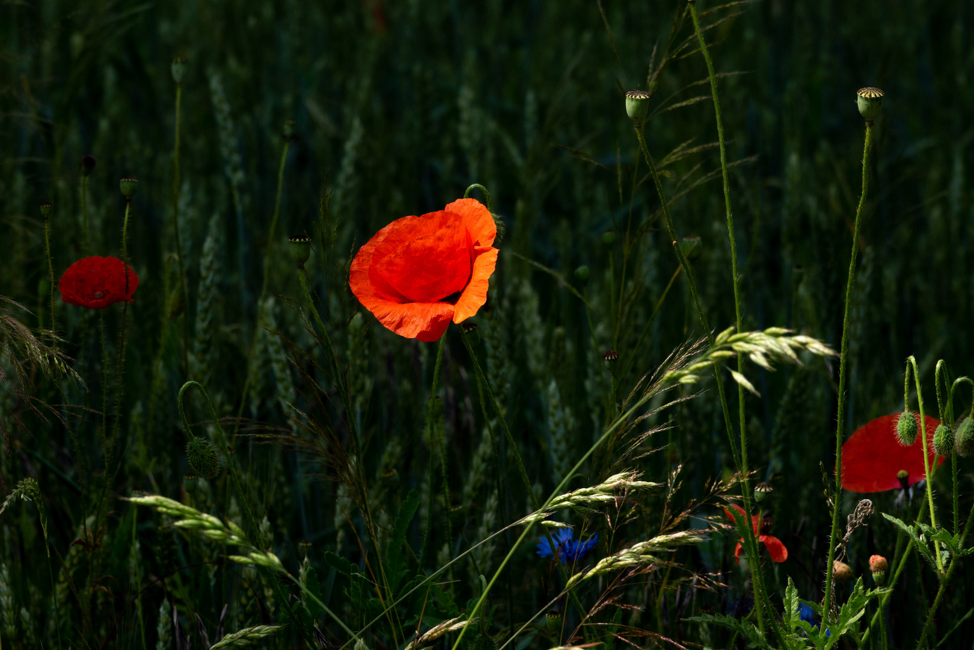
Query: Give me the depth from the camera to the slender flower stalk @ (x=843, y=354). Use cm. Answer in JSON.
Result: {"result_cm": 67.7}
